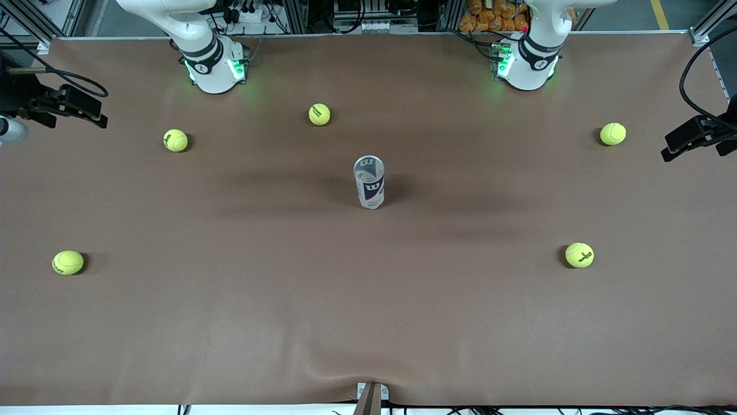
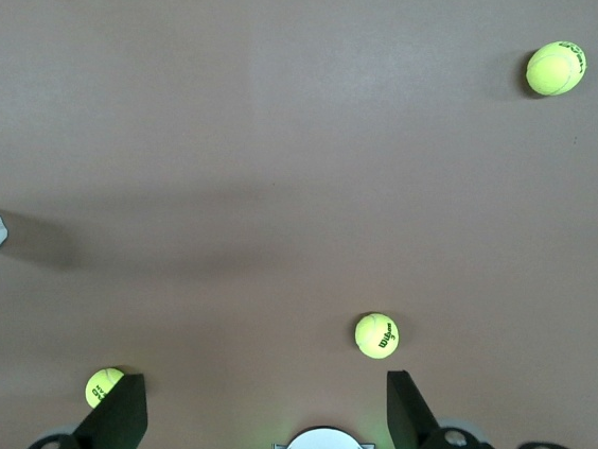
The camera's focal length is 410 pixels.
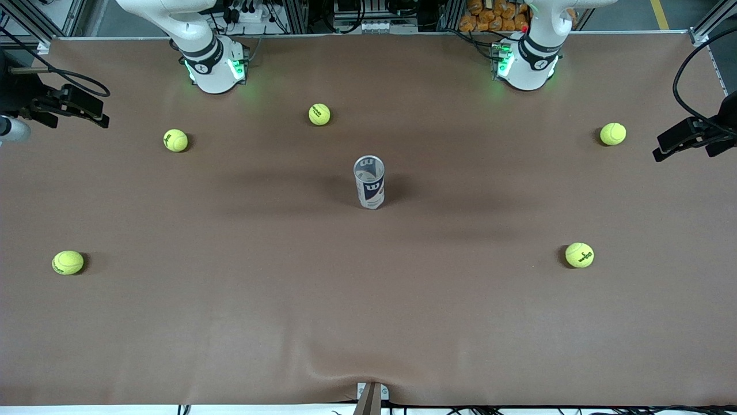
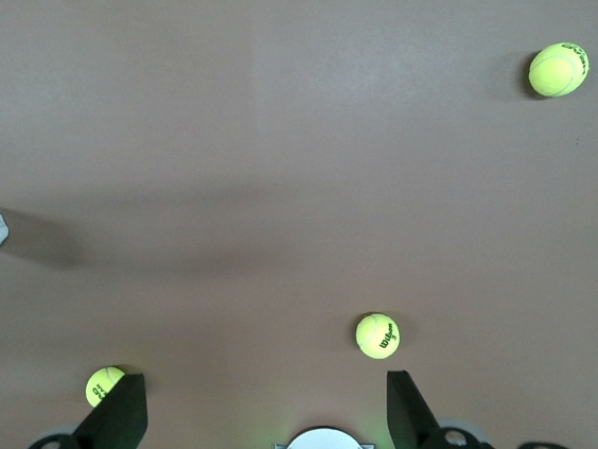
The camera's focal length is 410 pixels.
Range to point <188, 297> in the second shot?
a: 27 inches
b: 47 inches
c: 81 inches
a
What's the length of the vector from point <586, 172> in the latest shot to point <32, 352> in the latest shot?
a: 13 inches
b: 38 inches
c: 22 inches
b
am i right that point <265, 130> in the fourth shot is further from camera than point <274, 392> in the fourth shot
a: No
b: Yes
a
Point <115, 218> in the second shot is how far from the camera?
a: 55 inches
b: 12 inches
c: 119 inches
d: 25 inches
d
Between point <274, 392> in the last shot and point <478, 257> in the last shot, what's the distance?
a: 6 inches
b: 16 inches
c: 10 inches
b
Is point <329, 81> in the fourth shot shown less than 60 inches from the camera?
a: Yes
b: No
a
